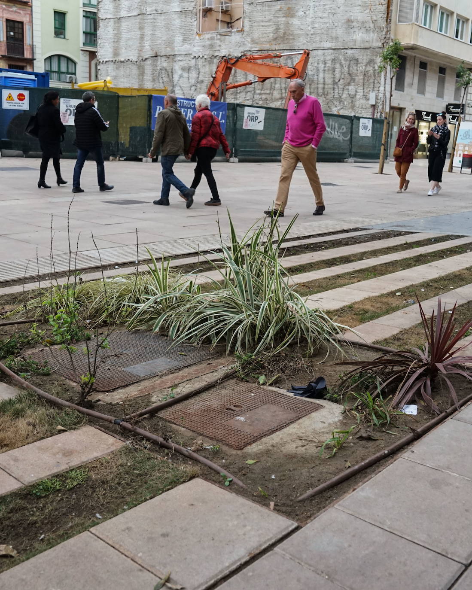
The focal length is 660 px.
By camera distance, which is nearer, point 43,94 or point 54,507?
point 54,507

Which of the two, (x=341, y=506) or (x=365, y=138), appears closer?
(x=341, y=506)

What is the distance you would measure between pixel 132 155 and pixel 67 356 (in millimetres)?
18421

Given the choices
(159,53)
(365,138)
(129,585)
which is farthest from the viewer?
(159,53)

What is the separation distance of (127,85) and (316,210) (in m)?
36.0

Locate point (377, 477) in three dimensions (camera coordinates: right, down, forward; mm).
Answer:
(563, 725, 2637)

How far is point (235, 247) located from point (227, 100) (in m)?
37.3

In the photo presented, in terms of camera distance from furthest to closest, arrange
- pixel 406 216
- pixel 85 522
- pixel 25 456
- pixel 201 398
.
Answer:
1. pixel 406 216
2. pixel 201 398
3. pixel 25 456
4. pixel 85 522

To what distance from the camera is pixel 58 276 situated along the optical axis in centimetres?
607

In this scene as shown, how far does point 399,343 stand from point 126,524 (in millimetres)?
2610

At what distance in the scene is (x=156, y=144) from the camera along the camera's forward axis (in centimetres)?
1123

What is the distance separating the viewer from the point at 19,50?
177ft

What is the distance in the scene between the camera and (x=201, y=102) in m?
11.2

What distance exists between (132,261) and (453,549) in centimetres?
513

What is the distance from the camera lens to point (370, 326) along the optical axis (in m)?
4.75

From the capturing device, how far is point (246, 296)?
450cm

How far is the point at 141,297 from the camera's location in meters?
4.86

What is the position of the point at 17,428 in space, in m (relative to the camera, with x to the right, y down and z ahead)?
(-1.00, 0.61, 3.03)

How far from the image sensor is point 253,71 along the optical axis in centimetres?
2742

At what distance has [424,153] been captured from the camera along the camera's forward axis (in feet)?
134

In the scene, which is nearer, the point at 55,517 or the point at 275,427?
the point at 55,517

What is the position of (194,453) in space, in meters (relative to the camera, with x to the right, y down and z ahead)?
(-0.18, 0.68, 2.84)

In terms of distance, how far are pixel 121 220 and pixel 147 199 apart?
300cm
